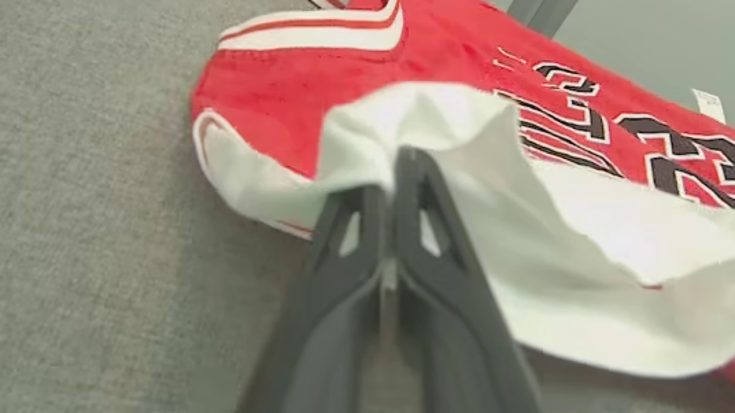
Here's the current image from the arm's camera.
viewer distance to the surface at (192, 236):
192 millimeters
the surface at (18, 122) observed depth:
194 millimeters
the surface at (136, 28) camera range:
247 millimeters
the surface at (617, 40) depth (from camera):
757 millimeters
